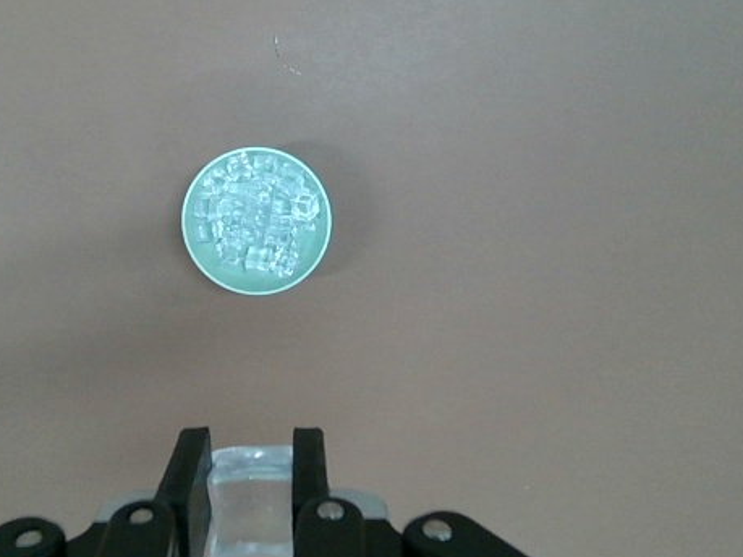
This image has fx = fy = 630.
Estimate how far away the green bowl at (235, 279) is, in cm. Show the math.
True size ≈ 13.4 cm
Edges: (182, 221), (331, 221)
Size in pixels = 331 − 182 = 149 px
Depth = focal length × true size ÷ size in pixels = 630 × 13.4 ÷ 149 = 56.7 cm
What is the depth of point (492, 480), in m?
0.663
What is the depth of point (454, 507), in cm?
66.9
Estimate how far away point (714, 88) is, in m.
0.590
